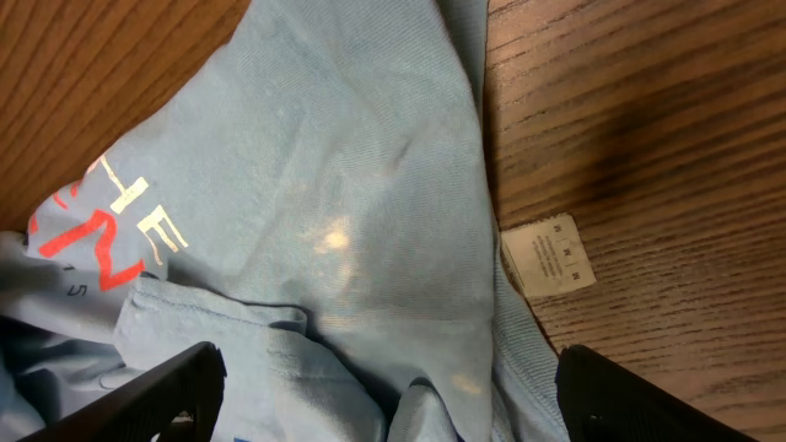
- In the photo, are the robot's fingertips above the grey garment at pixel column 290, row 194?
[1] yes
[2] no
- 2
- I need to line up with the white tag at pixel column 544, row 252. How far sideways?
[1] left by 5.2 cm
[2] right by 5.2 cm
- 2
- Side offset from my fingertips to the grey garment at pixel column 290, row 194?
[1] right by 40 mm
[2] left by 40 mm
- 2
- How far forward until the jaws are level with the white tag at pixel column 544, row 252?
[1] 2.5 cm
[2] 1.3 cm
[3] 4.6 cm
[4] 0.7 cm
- 3
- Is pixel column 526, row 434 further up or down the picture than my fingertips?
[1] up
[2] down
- 2
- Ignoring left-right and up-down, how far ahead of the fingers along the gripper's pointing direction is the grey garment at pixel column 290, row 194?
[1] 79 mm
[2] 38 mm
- 1
